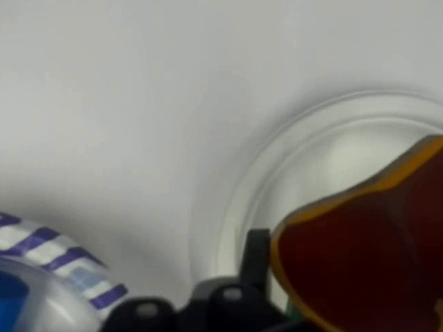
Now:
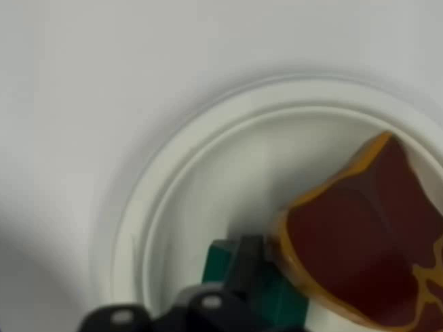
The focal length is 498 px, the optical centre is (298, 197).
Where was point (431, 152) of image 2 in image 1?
out of view
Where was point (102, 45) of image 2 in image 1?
[210, 72]
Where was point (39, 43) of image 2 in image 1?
[159, 70]
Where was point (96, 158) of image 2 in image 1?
[203, 169]
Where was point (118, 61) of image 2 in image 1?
[224, 86]
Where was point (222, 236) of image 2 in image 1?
hidden
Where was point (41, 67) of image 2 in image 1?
[160, 91]
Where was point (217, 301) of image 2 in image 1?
on the gripper
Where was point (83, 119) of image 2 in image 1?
[194, 135]
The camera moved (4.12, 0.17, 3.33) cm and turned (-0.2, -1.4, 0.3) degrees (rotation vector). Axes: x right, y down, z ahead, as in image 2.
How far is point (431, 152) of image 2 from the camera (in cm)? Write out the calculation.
Same point in image 1: out of view, so can't triangulate
Depth ≈ 20.7 cm
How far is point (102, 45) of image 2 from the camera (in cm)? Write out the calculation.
Same point in image 1: (210, 72)
Lens distortion: small
Without the rotation = (210, 72) rotated by (0.2, 1.4, -0.3) degrees = (222, 71)
Disparity in x = 222 - 102 = 120 px
Pixels from centre = 222 - 298 = -76 px
Depth = (focal length * move right - pixels from centre * move ahead) / disparity = (498 * 4.12 - (-76) * 3.33) / 120 = (2051.76 - (-253.08)) / 120 = 2304.84 / 120 = 19.2 cm
